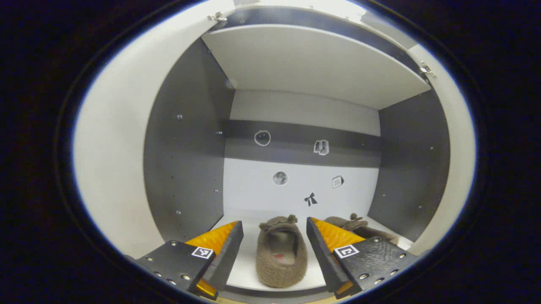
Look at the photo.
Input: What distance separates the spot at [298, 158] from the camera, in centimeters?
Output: The spot at [298, 158] sits about 36.1 cm away.
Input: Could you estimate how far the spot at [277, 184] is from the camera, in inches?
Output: Roughly 14.3 in from the viewpoint.
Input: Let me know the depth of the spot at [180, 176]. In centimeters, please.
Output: The camera is 17.6 cm from the spot at [180, 176].
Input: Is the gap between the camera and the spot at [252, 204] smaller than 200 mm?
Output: no
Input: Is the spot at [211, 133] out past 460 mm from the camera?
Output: no
